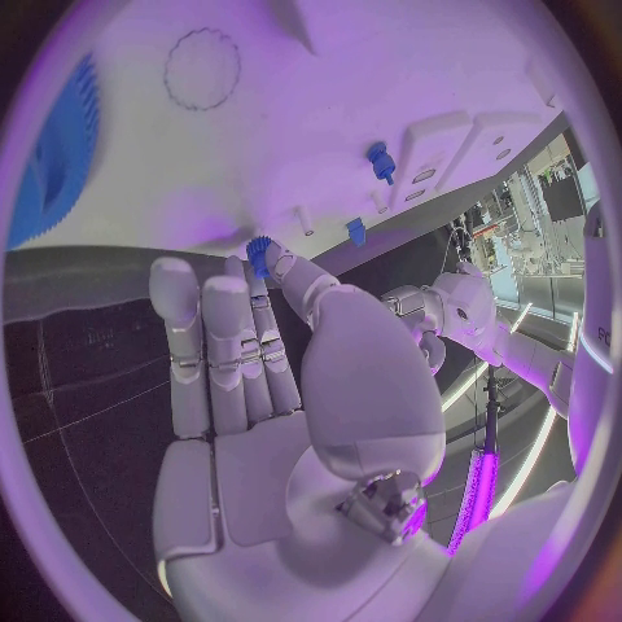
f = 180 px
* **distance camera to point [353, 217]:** 19.1 centimeters
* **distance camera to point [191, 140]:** 4.8 centimeters
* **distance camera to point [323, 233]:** 21.0 centimeters
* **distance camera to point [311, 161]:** 8.9 centimeters
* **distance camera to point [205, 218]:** 9.5 centimeters
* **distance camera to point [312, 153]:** 8.4 centimeters
